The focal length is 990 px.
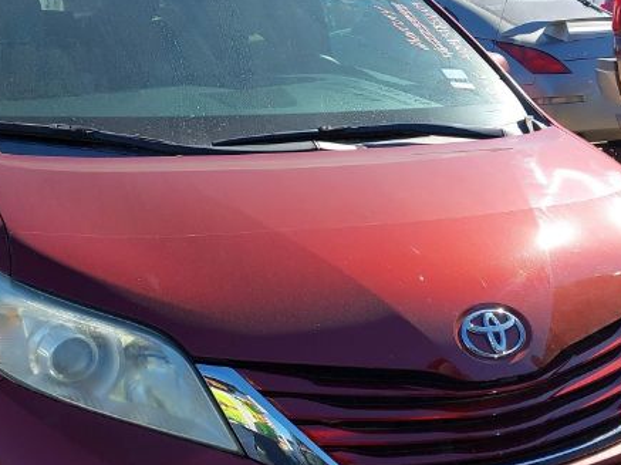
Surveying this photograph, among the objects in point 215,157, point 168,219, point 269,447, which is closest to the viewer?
point 269,447

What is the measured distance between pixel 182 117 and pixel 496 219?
0.91m

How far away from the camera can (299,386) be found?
1.79 m

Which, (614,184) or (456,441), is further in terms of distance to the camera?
(614,184)

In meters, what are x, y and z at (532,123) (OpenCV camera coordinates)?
(0.67, -0.33, 3.03)

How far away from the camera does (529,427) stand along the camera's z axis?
190cm

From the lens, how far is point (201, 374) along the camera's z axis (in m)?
1.78

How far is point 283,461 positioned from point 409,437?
24 centimetres

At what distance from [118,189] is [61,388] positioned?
22.3 inches

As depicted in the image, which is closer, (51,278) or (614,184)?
(51,278)

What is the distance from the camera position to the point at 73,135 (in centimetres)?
247

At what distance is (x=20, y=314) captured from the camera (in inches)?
72.9

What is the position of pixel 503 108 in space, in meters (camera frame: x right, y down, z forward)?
(0.59, -0.38, 3.08)

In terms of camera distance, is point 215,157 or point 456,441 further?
point 215,157

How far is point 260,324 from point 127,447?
0.33 meters

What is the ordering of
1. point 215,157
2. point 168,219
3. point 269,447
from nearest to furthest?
point 269,447, point 168,219, point 215,157

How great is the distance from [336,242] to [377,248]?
9 cm

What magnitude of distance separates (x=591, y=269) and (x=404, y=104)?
3.26ft

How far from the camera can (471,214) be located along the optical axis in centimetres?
226

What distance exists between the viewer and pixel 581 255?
220cm

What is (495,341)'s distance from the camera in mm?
1916

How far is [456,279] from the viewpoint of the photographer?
6.63ft

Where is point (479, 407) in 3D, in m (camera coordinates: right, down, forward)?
(0.32, 0.33, 1.86)
